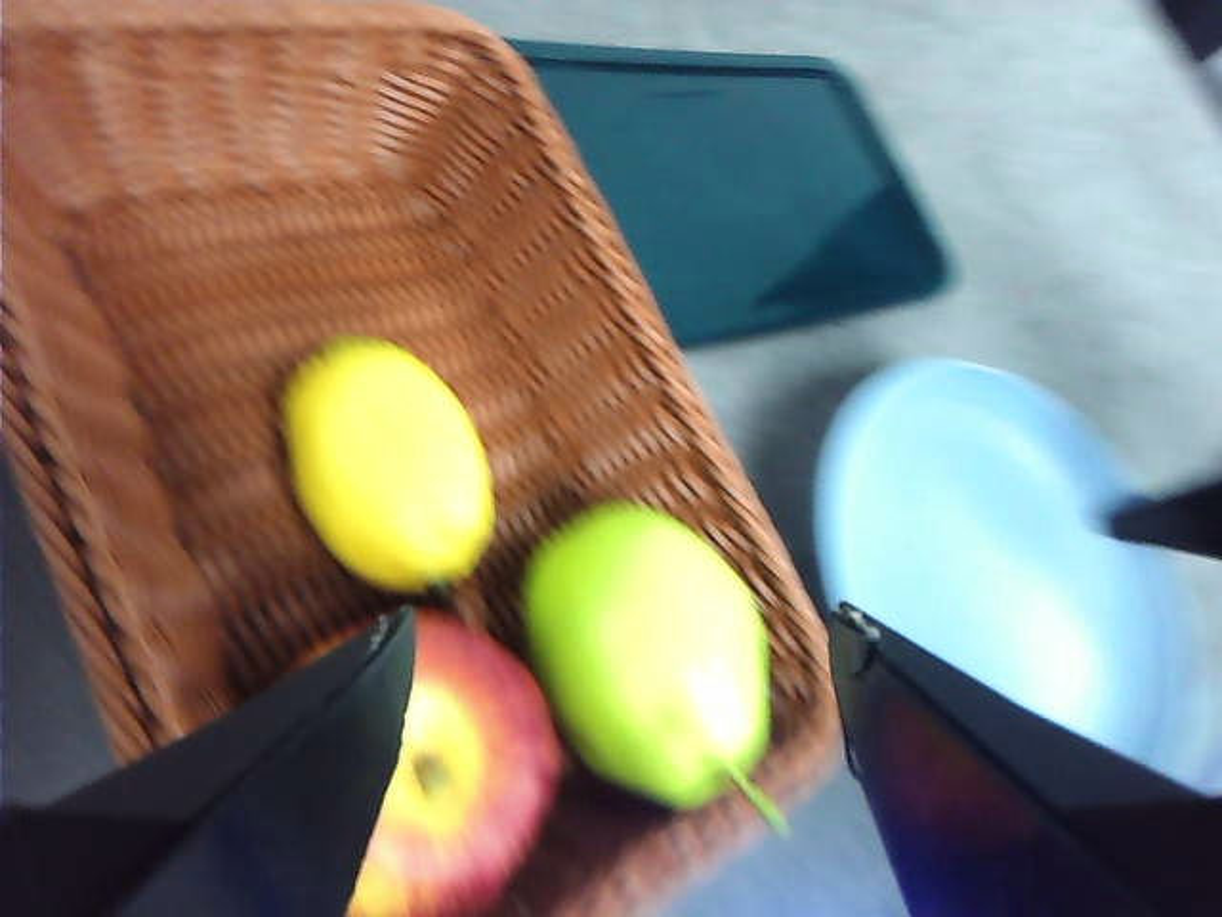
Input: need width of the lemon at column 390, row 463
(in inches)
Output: 2.2
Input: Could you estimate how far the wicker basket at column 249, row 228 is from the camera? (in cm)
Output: 30.8
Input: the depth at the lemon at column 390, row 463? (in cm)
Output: 24.5
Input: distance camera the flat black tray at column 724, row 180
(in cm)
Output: 44.0
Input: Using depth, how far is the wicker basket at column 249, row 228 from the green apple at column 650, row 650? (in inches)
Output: 8.1
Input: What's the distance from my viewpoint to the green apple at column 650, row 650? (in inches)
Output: 9.4
